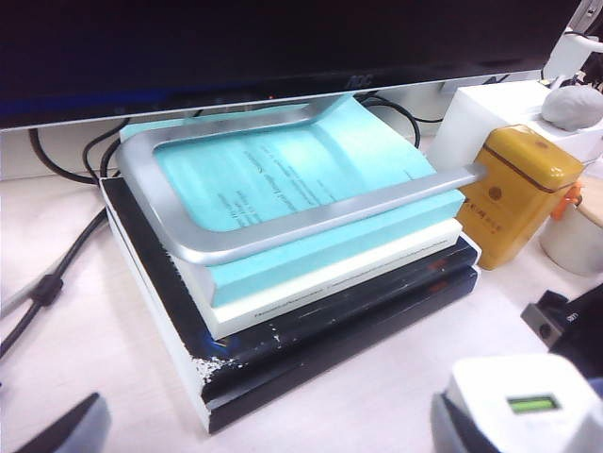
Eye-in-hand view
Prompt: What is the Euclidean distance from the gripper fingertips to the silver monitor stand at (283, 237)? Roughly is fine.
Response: 20 cm, roughly.

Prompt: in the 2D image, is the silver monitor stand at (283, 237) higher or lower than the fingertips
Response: The silver monitor stand at (283, 237) is higher in the 2D image.

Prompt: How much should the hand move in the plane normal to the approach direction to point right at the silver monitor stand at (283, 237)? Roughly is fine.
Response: The gripper should go 1 cm left and 7 cm down.

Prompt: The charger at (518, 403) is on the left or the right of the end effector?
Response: Looks like right.

